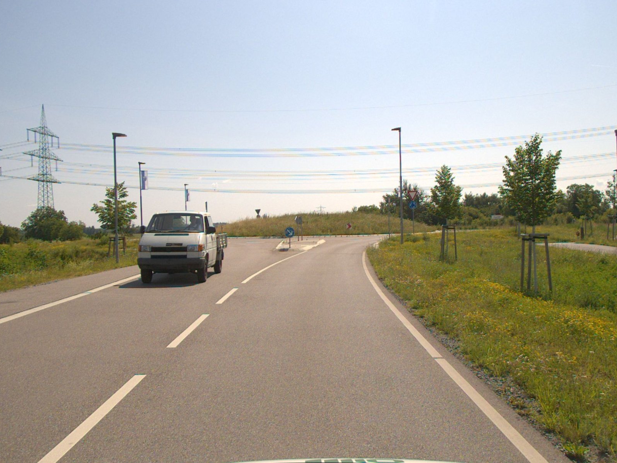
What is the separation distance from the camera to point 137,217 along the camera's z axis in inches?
1252

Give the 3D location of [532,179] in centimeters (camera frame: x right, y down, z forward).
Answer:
(584, -129, 1610)

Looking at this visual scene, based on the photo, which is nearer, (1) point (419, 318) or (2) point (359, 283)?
(1) point (419, 318)

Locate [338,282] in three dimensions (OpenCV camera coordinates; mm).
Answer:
(814, 1318, 16834)

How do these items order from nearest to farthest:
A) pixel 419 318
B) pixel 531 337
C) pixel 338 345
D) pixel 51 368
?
pixel 51 368
pixel 531 337
pixel 338 345
pixel 419 318

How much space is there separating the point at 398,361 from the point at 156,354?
2906 millimetres

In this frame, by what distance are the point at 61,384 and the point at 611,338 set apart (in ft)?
20.9

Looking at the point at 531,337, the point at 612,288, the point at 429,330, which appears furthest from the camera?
the point at 612,288

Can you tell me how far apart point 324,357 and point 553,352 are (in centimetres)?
266

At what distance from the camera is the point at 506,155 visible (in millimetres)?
15994

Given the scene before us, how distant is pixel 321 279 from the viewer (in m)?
17.8

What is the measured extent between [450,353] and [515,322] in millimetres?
2002

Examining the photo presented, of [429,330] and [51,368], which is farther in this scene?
[429,330]

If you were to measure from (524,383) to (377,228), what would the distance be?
2126 inches

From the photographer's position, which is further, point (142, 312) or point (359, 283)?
point (359, 283)

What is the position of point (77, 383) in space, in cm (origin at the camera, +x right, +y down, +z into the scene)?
(-228, 143, 622)

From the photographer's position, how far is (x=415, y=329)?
9183mm

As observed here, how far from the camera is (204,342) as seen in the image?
328 inches

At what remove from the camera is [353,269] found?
853 inches

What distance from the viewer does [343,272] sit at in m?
20.3

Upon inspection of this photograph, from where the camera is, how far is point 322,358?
23.8 feet

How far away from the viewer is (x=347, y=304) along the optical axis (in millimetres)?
12145

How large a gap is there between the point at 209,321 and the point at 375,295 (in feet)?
15.5
